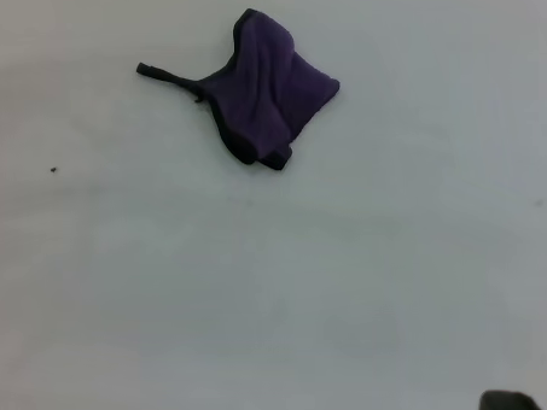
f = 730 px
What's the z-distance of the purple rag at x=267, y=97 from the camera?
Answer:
about 0.590 meters
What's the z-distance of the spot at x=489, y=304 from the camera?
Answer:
about 0.508 meters
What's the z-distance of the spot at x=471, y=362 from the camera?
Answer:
about 0.484 meters
